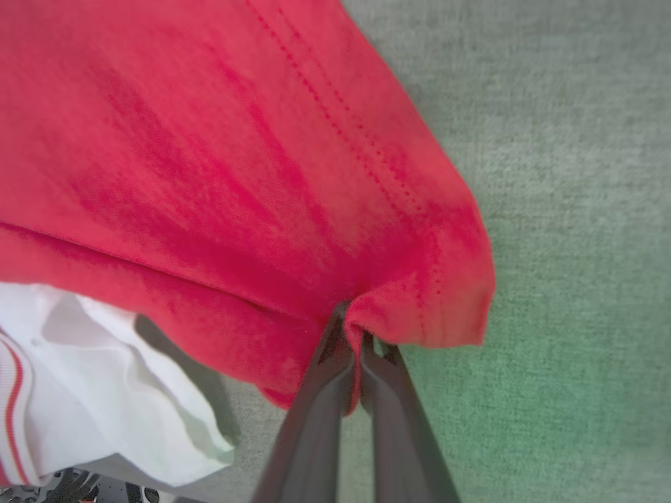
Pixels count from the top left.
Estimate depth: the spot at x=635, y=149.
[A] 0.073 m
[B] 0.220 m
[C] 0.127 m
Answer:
A
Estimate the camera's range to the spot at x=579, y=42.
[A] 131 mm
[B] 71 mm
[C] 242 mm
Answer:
B
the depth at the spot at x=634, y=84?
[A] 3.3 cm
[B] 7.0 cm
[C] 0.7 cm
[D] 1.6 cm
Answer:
B
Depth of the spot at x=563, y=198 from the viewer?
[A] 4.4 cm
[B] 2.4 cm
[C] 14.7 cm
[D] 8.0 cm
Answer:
D
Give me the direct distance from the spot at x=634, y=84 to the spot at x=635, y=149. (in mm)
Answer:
14 mm
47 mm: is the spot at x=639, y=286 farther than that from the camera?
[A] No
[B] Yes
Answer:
B
